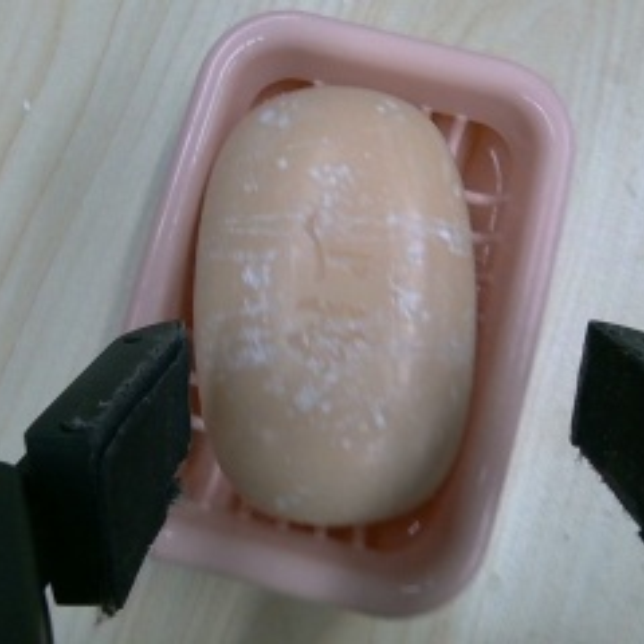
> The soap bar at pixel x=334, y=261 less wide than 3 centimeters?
no
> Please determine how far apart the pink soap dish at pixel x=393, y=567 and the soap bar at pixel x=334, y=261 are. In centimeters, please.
7 centimeters
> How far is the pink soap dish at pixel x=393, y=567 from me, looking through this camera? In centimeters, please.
12 centimeters
